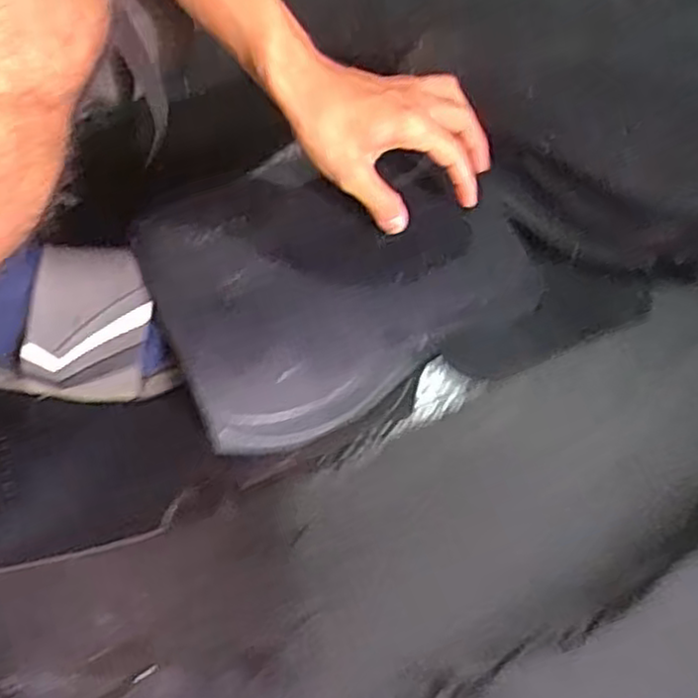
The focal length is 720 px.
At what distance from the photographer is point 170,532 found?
1.486 feet

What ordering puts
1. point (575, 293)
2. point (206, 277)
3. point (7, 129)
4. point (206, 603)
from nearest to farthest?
point (7, 129) → point (206, 603) → point (206, 277) → point (575, 293)

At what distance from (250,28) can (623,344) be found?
0.323 metres

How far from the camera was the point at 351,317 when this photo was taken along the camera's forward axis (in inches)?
20.05

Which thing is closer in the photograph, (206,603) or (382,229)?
(206,603)

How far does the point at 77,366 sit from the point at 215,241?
126mm

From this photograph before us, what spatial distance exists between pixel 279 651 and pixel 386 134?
0.322 m

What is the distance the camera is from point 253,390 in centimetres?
47.7

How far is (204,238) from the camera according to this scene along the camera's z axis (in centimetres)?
48.7

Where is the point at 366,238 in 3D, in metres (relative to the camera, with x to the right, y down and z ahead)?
(0.012, -0.081, 0.523)

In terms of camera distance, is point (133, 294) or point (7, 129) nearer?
point (7, 129)

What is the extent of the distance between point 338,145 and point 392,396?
0.562 feet

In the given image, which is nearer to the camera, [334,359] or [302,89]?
[302,89]

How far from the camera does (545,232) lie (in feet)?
1.835

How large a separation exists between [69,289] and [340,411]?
0.196 m

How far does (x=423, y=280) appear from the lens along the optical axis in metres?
0.522

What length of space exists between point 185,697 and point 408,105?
38.1 centimetres

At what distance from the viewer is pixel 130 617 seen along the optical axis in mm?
427

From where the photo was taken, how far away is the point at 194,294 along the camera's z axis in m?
0.478

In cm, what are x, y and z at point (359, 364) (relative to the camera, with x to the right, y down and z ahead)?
(0.7, 1.1, 50.1)

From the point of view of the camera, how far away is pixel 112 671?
1.348ft

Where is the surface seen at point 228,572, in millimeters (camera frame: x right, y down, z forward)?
(-75, 138, 446)

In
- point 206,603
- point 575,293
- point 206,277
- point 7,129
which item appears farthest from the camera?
point 575,293
